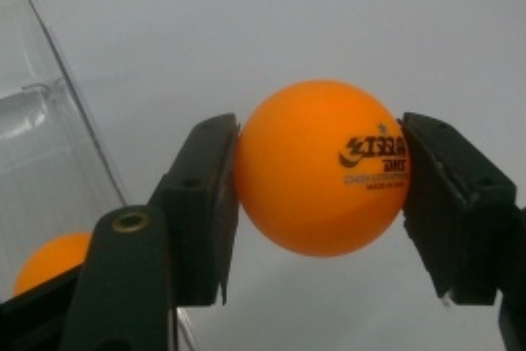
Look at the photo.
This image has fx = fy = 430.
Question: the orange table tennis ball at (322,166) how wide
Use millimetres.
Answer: It's about 32 mm across.

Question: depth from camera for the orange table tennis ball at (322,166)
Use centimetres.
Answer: Around 7.1 cm.

